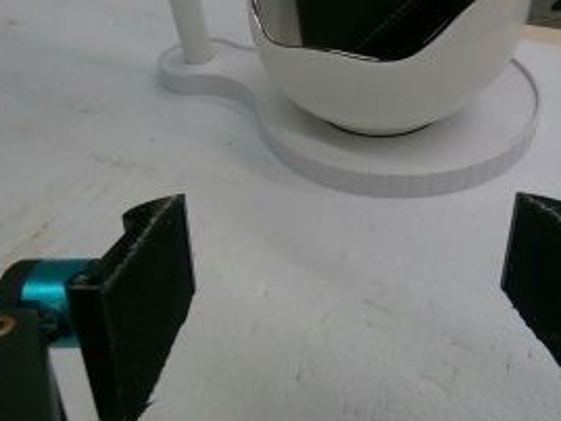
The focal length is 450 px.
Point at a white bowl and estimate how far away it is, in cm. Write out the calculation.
Position in the image: (382, 96)
Opposite edges: (263, 66), (505, 66)
Size in the image = 505 - 263 = 242 px
Physical size ≈ 11.2 cm
Depth = focal length * physical size / size in the image = 450 * 11.2 / 242 = 20.8 cm
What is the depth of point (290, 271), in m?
0.201
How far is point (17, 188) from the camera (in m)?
0.253
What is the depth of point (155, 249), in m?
0.094
